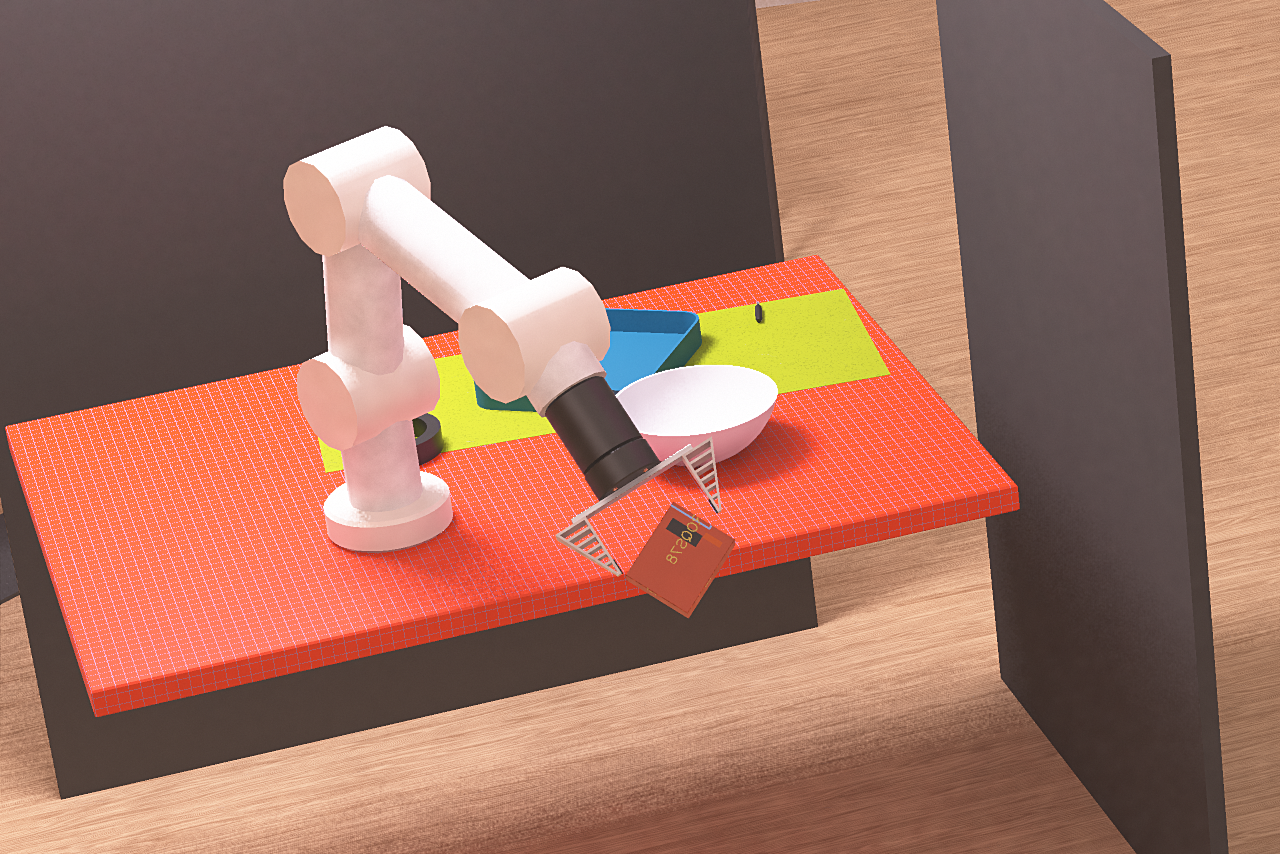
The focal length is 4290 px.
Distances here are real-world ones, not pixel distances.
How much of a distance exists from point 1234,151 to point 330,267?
9.180 ft

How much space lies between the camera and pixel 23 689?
555.4 centimetres

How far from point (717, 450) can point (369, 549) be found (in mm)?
375

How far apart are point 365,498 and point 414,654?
95.1cm

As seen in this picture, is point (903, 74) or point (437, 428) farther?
point (903, 74)

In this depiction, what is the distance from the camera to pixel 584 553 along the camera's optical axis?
159.82 inches

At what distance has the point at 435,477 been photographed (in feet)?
14.601

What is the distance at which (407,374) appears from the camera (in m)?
4.343

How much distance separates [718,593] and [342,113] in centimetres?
81.6

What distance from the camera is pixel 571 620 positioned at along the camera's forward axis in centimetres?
535.3

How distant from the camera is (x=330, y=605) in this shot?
14.059 feet

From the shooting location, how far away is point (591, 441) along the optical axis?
406.0 centimetres

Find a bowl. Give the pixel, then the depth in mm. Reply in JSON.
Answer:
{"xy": [700, 408], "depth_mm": 4568}

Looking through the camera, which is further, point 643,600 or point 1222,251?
point 1222,251

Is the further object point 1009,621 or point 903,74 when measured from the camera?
point 903,74

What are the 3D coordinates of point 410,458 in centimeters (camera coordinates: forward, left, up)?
(438.6, 23.5, -3.2)

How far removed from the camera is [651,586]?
404.4 cm

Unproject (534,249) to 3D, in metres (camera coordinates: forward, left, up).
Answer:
(5.153, 0.127, 0.213)
